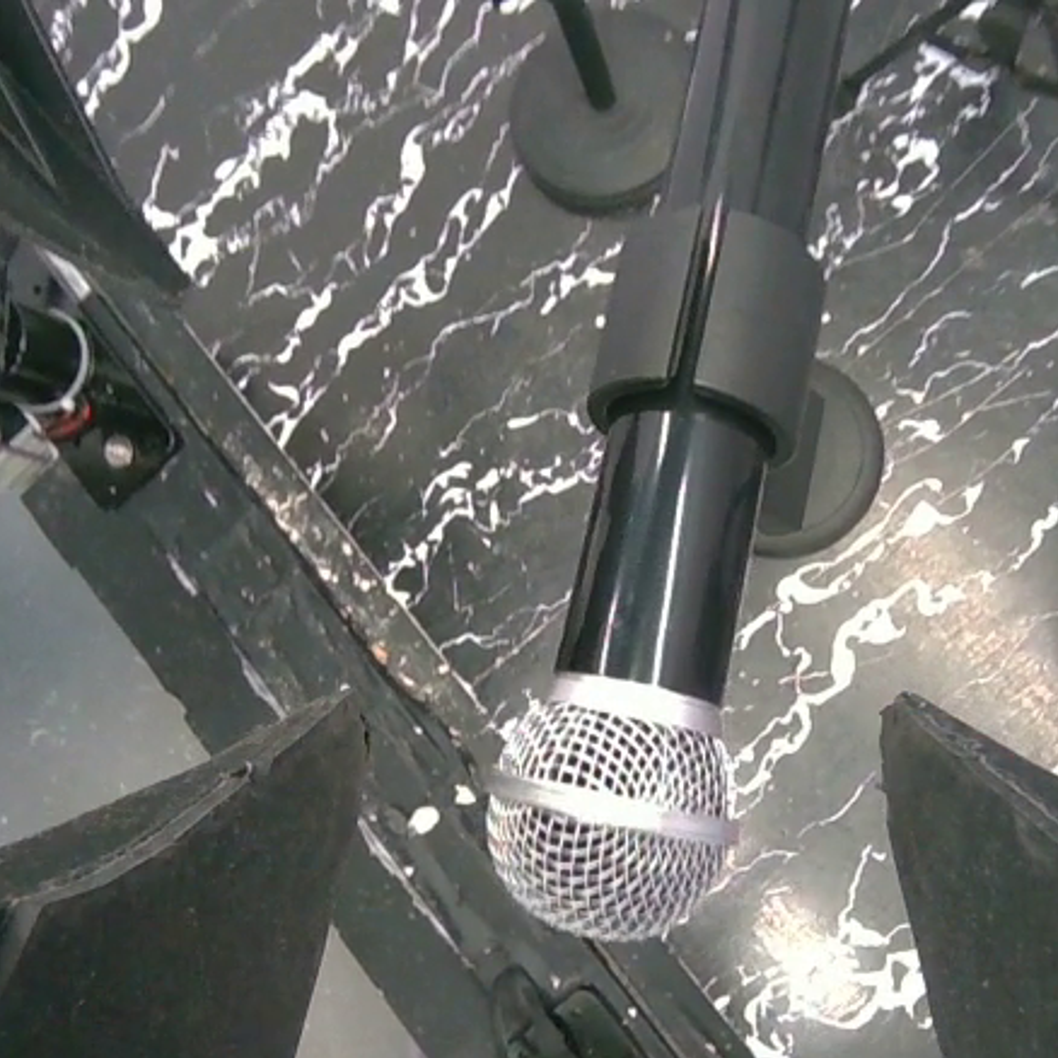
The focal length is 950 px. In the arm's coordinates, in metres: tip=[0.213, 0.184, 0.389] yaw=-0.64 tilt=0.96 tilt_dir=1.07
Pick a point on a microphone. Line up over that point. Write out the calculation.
Microphone: pixel (609, 791)
Where the gripper would land: (650, 708)
Gap right in the image: about -0.006 m
Gap up in the image: about -0.014 m
Image right, in the arm's axes = (cos(yaw), sin(yaw)) = (cos(-0.64), sin(-0.64)) = (0.802, -0.597)
Image up, in the arm's axes = (-sin(yaw), cos(yaw)) = (0.597, 0.802)
Move = gap right * image right + gap up * image up = -0.006 * (0.802, -0.597) + (-0.014) * (0.597, 0.802) = (-0.013, -0.008) m
Goal = tip + move = (0.213, 0.184) + (-0.013, -0.008) = (0.200, 0.176) m
Length of the move = sqrt((-0.013)^2 + (-0.008)^2) = 0.015 m
Lined up before moving (within 0.02 m)? 0.015 < 0.02, so yes
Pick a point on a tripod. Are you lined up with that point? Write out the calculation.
Tripod: pixel (996, 37)
Where the gripper would land: (650, 708)
Gap right in the image: about 0.115 m
Gap up in the image: about 0.296 m
Image right, in the arm's axes = (cos(yaw), sin(yaw)) = (cos(-0.64), sin(-0.64)) = (0.802, -0.597)
Image up, in the arm's axes = (-sin(yaw), cos(yaw)) = (0.597, 0.802)
Move = gap right * image right + gap up * image up = 0.115 * (0.802, -0.597) + 0.296 * (0.597, 0.802) = (0.269, 0.169) m
Goal = tip + move = (0.213, 0.184) + (0.269, 0.169) = (0.482, 0.353) m
Length of the move = sqrt(0.269^2 + 0.169^2) = 0.318 m
Lined up (within 0.02 m)? 0.318 >= 0.02, so no
